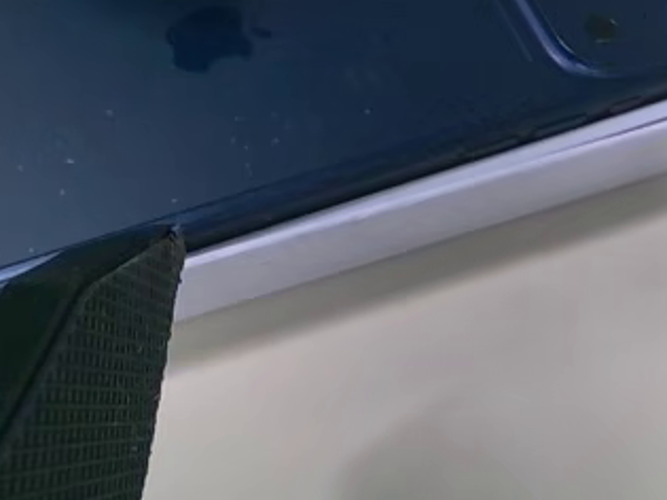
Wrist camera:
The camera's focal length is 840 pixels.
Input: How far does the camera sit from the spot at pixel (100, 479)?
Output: 7.7 cm or so.
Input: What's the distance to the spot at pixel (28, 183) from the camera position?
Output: It's roughly 14.6 cm from the lens.
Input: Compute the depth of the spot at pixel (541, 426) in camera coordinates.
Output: Somewhere near 14.7 cm.
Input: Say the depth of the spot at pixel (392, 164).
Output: I'd estimate 14.7 cm.
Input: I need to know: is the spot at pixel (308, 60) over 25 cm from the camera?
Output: nope
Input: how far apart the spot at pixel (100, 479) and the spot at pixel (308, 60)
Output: Roughly 10.0 cm.
